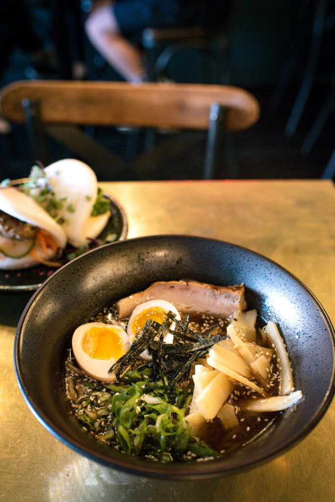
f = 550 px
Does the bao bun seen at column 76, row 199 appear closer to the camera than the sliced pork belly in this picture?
no
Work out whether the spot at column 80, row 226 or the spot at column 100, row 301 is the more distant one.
spot at column 80, row 226
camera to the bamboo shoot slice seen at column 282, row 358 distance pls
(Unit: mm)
367
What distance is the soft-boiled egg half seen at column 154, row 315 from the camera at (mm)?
406
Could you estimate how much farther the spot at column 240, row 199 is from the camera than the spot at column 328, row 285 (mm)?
127
